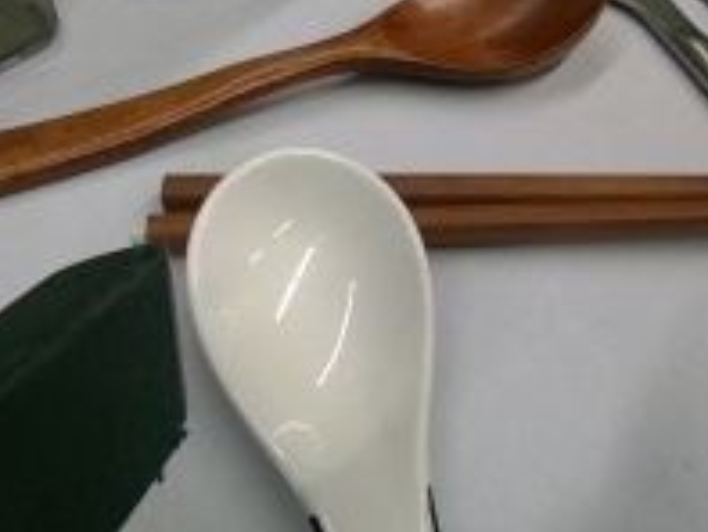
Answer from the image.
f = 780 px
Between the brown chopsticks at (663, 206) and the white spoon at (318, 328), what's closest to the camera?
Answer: the white spoon
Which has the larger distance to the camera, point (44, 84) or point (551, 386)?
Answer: point (44, 84)
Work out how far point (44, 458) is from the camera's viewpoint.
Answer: 0.070 meters
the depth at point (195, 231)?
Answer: 0.147 meters
